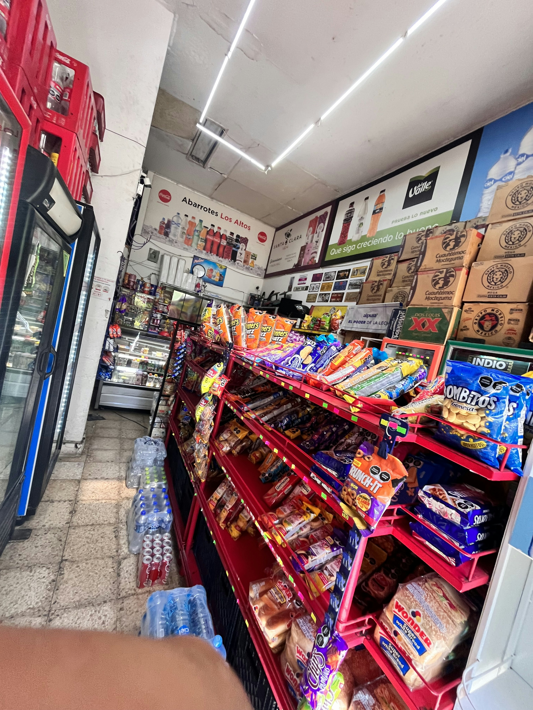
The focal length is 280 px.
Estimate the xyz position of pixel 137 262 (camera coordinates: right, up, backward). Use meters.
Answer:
(-2.74, 1.96, -6.00)

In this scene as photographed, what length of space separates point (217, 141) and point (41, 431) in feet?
15.7

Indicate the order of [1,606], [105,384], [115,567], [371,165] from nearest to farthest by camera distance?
[1,606], [115,567], [371,165], [105,384]

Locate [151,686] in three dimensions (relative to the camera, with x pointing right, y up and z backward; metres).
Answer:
(-0.13, -0.39, -0.33)

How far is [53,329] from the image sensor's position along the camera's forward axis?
2023mm

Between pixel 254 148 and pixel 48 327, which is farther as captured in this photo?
pixel 254 148

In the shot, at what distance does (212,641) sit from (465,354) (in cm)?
250

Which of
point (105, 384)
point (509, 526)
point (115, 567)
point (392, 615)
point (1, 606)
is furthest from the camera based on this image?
point (105, 384)

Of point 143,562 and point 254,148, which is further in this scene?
point 254,148

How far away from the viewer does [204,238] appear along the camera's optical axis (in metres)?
6.50

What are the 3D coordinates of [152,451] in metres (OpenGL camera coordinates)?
(-1.42, -1.20, -3.52)

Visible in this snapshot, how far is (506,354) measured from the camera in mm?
1958

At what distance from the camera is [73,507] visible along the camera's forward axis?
262cm

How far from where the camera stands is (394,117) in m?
3.34

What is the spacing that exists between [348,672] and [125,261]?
6475 mm

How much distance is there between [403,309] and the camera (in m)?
2.73

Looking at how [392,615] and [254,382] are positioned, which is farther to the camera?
[254,382]

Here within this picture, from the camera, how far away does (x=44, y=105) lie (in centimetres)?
170

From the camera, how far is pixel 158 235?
6.08m

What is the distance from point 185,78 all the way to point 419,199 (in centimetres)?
337

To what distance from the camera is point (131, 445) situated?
4.04 metres

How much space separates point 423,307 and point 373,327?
0.70m

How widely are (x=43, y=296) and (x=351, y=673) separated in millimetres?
2535
